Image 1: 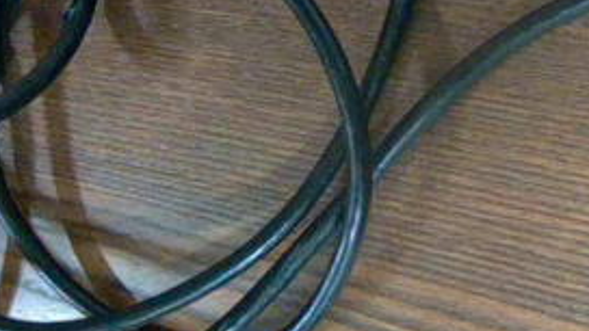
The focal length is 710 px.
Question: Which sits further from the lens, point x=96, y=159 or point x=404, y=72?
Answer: Point x=96, y=159.

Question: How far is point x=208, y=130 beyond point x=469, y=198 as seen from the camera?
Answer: 0.031 metres.

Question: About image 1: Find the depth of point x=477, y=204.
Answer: 0.169 metres.

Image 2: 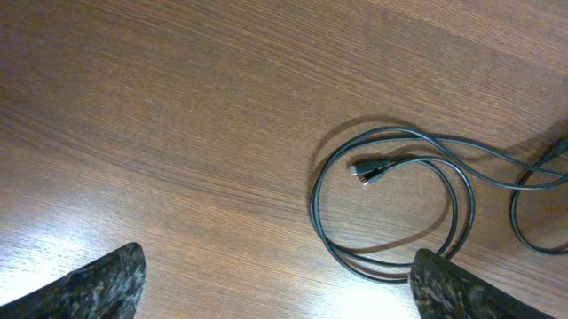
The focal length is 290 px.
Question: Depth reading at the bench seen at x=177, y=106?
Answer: 0.328 metres.

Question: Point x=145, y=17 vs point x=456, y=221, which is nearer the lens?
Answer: Point x=145, y=17.

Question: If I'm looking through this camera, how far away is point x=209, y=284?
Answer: 0.353 metres.

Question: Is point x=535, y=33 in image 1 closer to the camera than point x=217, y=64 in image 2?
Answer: Yes.

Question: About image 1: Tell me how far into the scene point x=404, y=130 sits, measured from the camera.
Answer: 0.172 metres.

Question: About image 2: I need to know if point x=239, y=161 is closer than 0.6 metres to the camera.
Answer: Yes.

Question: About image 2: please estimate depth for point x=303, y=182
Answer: 0.347 metres.

